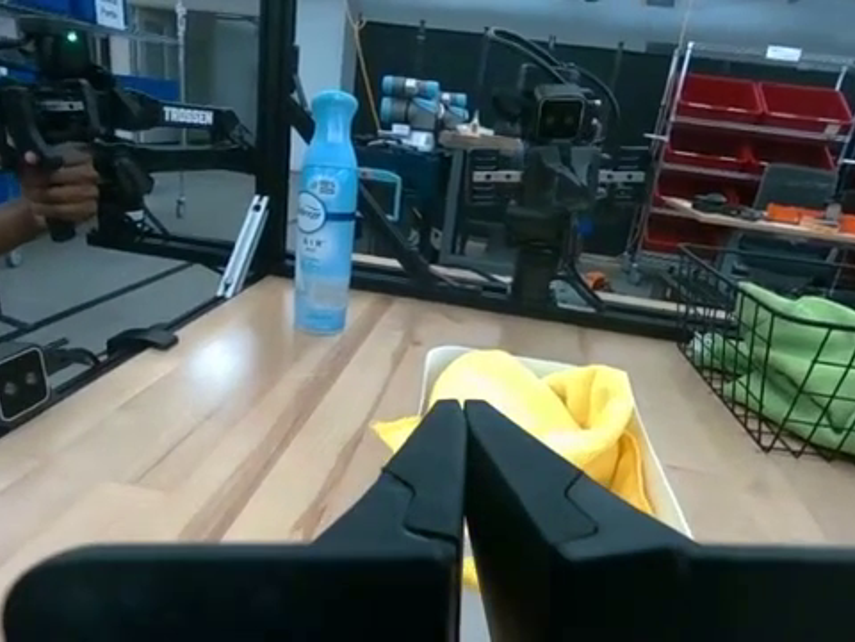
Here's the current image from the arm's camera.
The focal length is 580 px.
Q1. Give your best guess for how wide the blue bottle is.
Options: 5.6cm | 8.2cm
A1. 5.6cm

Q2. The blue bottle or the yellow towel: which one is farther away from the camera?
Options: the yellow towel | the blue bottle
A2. the blue bottle

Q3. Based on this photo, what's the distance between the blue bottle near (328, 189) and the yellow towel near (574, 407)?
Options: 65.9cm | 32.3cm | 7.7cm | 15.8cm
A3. 32.3cm

